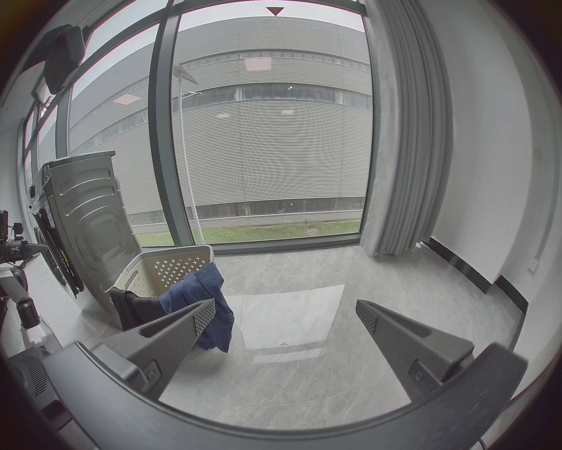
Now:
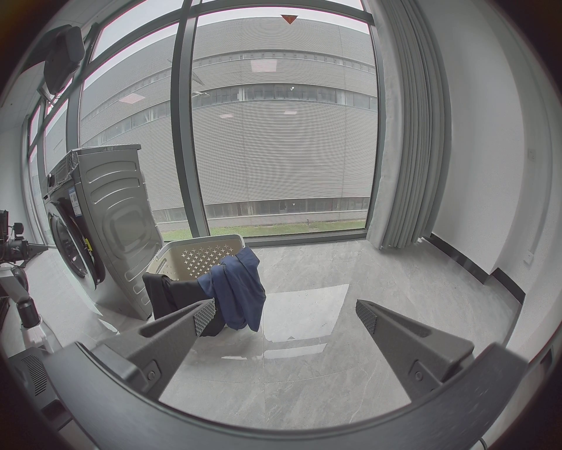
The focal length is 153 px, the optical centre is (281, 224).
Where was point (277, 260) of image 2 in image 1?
[261, 269]
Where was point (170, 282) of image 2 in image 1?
[134, 299]
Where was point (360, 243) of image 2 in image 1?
[353, 249]
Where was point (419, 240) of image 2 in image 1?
[417, 245]
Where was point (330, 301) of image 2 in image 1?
[314, 318]
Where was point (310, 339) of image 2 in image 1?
[287, 362]
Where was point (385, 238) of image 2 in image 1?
[381, 244]
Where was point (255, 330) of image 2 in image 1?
[225, 350]
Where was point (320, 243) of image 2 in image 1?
[309, 250]
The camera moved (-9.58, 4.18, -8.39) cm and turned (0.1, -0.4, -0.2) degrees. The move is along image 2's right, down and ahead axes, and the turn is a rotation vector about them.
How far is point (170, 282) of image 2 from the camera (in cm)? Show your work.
Match in image 1: (134, 299)
Lens distortion: too large to triangulate
Estimated depth ≈ 42.1 cm
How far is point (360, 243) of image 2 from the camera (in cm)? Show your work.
Match in image 1: (353, 249)
Lens distortion: too large to triangulate
Estimated depth ≈ 120.6 cm
